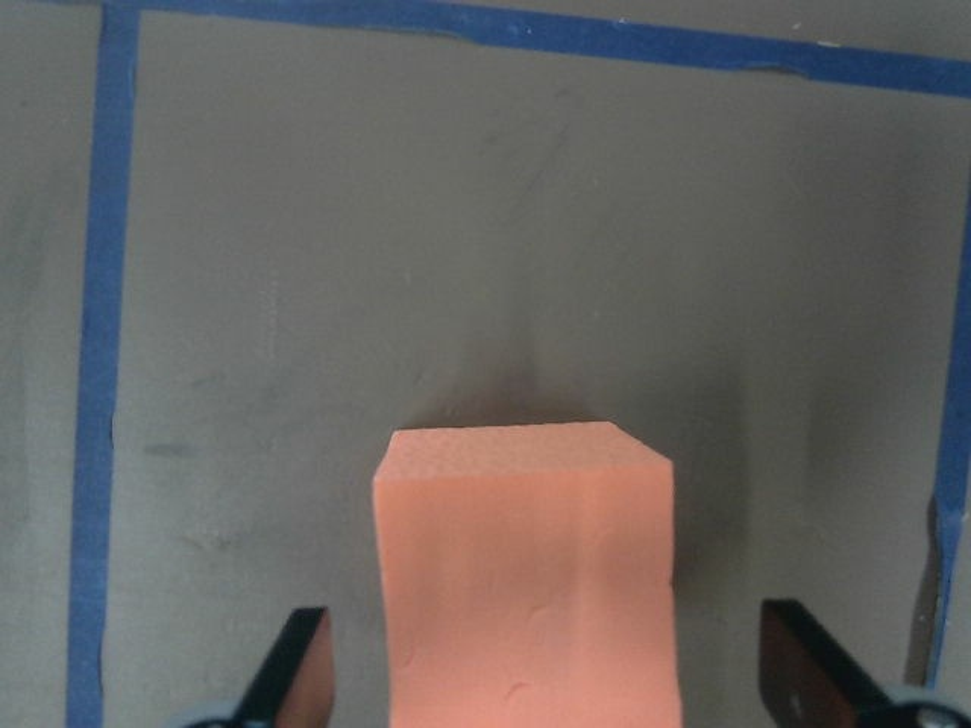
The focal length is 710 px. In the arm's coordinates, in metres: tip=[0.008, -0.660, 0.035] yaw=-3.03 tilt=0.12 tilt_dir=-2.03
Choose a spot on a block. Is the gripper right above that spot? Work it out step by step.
Block: at (524, 560)
Where the gripper would land: (541, 619)
Offset right in the picture ≈ -0.006 m
Offset up in the picture ≈ 0.021 m
Picture right, in the arm's axes = (cos(yaw), sin(yaw)) = (cos(-3.03), sin(-3.03)) = (-0.994, -0.111)
Picture up, in the arm's axes = (-sin(yaw), cos(yaw)) = (0.111, -0.994)
Move = offset right * picture right + offset up * picture up = -0.006 * (-0.994, -0.111) + 0.021 * (0.111, -0.994) = (0.008, -0.020) m
Goal = tip + move = (0.008, -0.660) + (0.008, -0.020) = (0.016, -0.680) m
Length of the move = sqrt(0.008^2 + (-0.020)^2) = 0.022 m
Lined up (within 0.02 m)? 0.022 >= 0.02, so no
